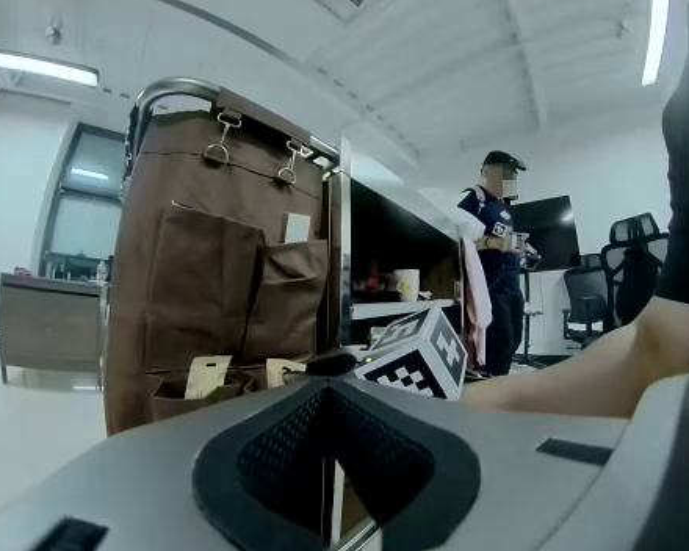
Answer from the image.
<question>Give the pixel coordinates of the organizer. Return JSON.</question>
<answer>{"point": [210, 276]}</answer>
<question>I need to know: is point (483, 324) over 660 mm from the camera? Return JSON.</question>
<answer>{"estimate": true}</answer>
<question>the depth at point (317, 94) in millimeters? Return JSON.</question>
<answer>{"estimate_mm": 2153}</answer>
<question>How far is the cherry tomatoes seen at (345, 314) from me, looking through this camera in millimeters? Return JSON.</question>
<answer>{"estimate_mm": null}</answer>
